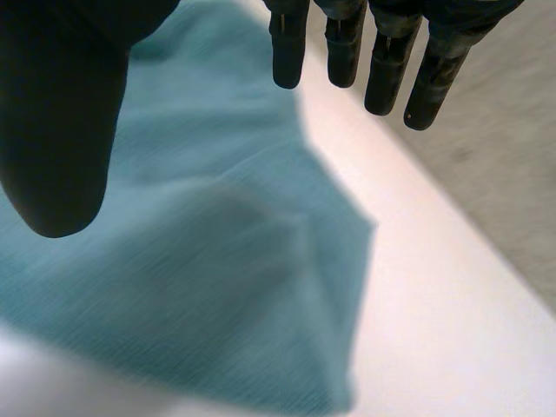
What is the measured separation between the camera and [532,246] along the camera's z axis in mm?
600

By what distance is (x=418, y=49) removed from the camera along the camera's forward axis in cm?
64.6

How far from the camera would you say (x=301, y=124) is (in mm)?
549

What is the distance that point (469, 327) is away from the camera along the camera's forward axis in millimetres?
468

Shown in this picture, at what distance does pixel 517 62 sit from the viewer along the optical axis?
0.558m

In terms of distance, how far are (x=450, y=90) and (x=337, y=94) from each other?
208 millimetres

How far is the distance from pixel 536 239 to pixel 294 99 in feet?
1.603

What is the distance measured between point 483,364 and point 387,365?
0.164 m

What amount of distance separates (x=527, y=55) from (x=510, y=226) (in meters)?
0.289

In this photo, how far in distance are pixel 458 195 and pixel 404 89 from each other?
0.235 meters

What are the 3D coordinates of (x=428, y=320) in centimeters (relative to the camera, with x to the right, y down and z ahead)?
(19.9, 14.8, 44.1)

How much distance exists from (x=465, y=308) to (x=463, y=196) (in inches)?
9.79

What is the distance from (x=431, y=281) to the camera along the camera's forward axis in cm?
48.8

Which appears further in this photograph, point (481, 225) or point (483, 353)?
point (481, 225)

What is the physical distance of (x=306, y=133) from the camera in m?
0.543

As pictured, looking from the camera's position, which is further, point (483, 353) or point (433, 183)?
point (433, 183)

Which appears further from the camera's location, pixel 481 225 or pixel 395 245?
pixel 481 225

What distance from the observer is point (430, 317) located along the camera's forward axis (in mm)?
445

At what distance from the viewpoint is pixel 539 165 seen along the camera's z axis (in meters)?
0.569

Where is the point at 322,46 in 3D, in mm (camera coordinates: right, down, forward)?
(108, -358, 767)

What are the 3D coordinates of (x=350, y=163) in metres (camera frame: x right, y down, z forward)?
(0.123, -0.068, 0.560)
